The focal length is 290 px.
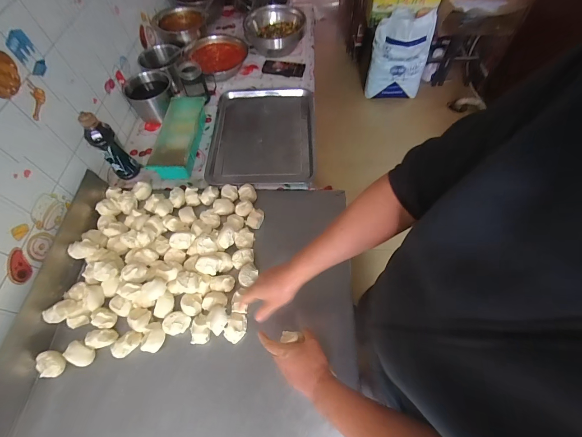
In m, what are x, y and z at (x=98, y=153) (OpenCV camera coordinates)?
(-0.532, -0.180, 0.787)

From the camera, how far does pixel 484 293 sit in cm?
23.7

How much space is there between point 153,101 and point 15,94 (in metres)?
0.377

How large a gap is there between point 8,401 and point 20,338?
118 mm

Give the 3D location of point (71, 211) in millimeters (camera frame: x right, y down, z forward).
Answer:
(-578, -18, 752)

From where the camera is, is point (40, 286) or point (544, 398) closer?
point (544, 398)

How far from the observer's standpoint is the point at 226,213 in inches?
31.10

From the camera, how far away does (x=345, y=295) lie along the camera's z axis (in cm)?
77.9

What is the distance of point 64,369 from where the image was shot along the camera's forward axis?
0.611m

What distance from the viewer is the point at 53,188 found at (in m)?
0.685

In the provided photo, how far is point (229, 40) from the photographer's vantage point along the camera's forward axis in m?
1.112

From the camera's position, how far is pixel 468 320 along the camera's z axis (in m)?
0.248

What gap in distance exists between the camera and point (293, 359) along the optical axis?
49.9 centimetres

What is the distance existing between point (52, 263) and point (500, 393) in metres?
0.863

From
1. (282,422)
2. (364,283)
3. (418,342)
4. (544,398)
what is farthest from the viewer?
(364,283)

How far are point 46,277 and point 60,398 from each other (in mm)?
262

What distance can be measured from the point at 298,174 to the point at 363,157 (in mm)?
1180

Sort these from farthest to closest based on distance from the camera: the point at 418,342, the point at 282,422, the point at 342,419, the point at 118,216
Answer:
the point at 118,216 > the point at 282,422 > the point at 342,419 > the point at 418,342

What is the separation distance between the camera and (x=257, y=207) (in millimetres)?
804

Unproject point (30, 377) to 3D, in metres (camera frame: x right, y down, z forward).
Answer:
(-0.562, 0.343, 0.614)

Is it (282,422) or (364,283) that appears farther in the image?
(364,283)

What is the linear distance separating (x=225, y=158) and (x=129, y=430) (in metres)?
0.709

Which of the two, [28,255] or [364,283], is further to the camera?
[364,283]
